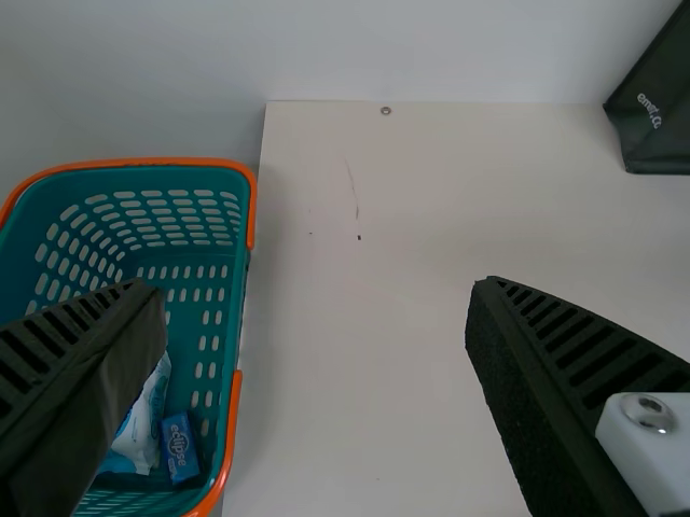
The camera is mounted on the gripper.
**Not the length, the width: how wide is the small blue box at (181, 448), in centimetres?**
My estimate is 3.8 centimetres.

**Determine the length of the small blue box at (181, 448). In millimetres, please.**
I'd put the small blue box at (181, 448) at 75 millimetres.

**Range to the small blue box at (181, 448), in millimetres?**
About 502 millimetres from the camera.

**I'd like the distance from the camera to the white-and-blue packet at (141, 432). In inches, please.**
19.1 inches from the camera.

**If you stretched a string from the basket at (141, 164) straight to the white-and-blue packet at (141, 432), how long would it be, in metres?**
0.316 metres

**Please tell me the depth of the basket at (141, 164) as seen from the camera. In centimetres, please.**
49.9 centimetres.

